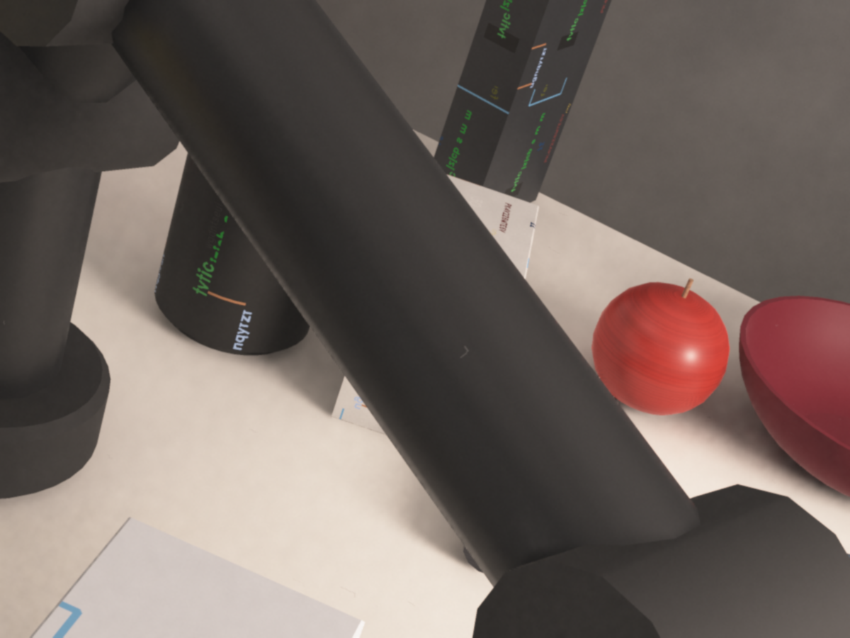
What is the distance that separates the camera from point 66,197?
533mm

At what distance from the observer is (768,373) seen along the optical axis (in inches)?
31.94

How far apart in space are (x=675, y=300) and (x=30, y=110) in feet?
1.191

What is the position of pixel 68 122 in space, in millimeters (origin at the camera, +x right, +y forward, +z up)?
(-119, 502, 65)

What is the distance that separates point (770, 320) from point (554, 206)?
0.602 feet

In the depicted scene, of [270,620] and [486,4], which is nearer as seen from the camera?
[270,620]

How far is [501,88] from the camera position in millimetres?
836

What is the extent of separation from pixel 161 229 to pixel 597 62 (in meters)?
0.434

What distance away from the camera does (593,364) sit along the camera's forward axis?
2.614ft

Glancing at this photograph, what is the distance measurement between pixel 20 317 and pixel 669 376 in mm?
324

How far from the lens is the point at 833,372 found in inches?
32.98

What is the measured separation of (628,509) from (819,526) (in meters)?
0.060

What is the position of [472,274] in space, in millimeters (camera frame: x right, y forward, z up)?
(13, 411, 12)

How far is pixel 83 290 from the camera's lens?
2.338 ft

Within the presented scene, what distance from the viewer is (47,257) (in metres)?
0.543

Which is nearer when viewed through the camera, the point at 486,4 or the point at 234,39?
the point at 234,39

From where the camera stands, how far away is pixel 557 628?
1.249ft

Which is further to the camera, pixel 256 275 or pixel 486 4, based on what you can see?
pixel 486 4

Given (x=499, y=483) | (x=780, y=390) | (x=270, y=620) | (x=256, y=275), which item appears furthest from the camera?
(x=780, y=390)

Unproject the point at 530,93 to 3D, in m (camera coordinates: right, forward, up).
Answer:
(0.060, 0.850, 0.127)

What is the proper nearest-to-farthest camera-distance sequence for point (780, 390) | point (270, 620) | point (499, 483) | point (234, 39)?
point (270, 620) → point (499, 483) → point (234, 39) → point (780, 390)

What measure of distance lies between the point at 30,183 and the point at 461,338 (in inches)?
7.69

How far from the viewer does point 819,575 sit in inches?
15.75
